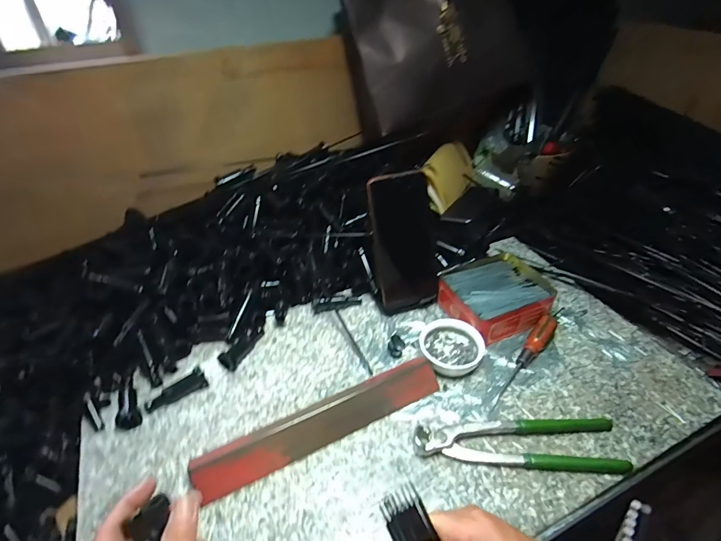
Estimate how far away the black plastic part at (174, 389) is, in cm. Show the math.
Opposite edges: (144, 404), (205, 375)
Real size across the line of sight ≈ 7.3 cm
Apparent size = √((205 - 144)² + (404 - 375)²) = 68 px
Focal length ≈ 410 px
Distance from the camera = focal length × real size / apparent size = 410 × 7.3 / 68 = 44.0 cm
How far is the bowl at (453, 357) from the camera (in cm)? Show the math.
Opposite edges: (419, 347), (486, 347)
Real size across the line of sight ≈ 7.9 cm
Apparent size = 486 - 419 = 67 px
Distance from the camera = focal length × real size / apparent size = 410 × 7.9 / 67 = 48.3 cm
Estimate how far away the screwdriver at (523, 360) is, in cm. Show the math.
Opposite edges: (555, 318), (487, 416)
Real size across the line of sight ≈ 13.8 cm
Apparent size = √((555 - 487)² + (416 - 318)²) = 119 px
Distance from the camera = focal length × real size / apparent size = 410 × 13.8 / 119 = 47.5 cm
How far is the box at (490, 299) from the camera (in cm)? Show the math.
Opposite edges: (451, 270), (530, 329)
Real size across the line of sight ≈ 13.0 cm
Apparent size = √((530 - 451)² + (329 - 270)²) = 99 px
Distance from the camera = focal length × real size / apparent size = 410 × 13.0 / 99 = 53.8 cm
